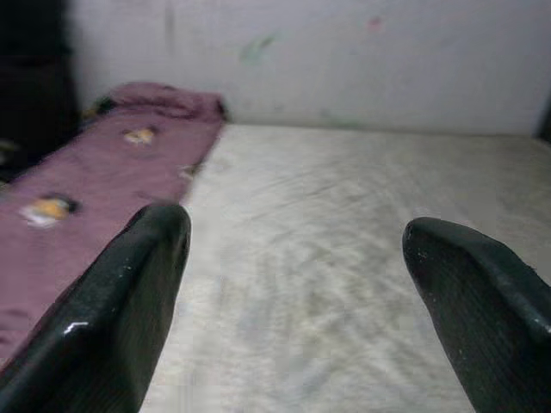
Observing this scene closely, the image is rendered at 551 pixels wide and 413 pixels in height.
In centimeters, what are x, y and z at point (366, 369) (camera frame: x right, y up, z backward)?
(13.0, -23.6, -50.0)

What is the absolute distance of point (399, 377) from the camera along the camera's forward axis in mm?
491

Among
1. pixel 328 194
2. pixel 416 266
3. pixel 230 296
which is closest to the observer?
pixel 416 266

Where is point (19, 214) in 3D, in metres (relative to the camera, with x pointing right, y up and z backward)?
(-0.576, -0.021, -0.783)

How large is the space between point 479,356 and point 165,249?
2.75 inches

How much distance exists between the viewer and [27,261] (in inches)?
25.34

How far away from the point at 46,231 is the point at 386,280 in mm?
697

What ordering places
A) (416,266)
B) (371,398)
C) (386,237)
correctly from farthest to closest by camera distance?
(386,237)
(371,398)
(416,266)

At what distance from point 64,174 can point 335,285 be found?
773mm

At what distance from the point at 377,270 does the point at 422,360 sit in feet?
0.65

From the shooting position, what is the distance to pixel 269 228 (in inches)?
31.27

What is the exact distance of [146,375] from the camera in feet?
0.25

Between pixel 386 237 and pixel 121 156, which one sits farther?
pixel 121 156

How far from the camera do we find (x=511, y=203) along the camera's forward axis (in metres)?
0.93

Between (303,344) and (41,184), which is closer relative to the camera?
(303,344)

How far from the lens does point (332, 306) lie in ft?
1.96

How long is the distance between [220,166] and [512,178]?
0.89 m

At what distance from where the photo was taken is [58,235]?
2.351 feet

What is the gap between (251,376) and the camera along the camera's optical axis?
48.8 cm

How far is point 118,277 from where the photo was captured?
0.06 m

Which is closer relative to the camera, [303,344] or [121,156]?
[303,344]

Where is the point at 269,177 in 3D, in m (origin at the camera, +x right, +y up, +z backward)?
(-0.019, 0.080, -1.007)

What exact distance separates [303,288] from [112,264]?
59.1 cm
